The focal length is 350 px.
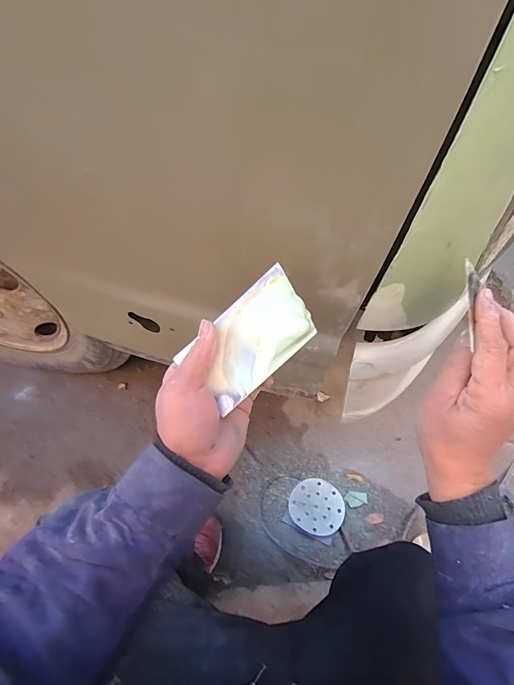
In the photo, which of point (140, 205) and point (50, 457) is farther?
point (50, 457)

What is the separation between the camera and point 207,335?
31.6cm

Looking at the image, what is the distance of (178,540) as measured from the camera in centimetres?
29.6

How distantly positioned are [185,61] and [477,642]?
1.03m

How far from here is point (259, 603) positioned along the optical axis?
73.2 cm

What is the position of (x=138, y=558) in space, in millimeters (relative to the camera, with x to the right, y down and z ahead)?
(-96, 179, 281)

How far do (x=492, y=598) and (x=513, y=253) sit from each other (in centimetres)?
145.6

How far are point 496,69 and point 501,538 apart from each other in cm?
33.9

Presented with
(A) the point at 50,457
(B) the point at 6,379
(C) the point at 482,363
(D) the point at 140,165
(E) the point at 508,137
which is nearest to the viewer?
(E) the point at 508,137

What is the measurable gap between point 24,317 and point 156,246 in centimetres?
32.4

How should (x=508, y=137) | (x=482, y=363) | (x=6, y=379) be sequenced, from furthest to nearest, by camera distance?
1. (x=6, y=379)
2. (x=482, y=363)
3. (x=508, y=137)

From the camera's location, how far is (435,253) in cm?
31.6

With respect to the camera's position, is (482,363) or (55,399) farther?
(55,399)

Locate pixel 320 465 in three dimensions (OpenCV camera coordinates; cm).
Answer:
(18.0, 34.6, 93.2)

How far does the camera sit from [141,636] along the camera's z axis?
13.32 inches

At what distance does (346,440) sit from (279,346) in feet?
2.44

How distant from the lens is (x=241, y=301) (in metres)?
0.33

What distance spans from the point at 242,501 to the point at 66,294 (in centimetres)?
64.3

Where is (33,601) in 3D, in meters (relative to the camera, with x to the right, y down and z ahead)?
(-0.173, 0.203, 0.270)

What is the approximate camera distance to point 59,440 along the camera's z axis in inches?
38.40

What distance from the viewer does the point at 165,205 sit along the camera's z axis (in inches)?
34.18

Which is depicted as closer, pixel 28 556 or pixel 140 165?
pixel 28 556

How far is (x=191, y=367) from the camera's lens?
0.30 meters
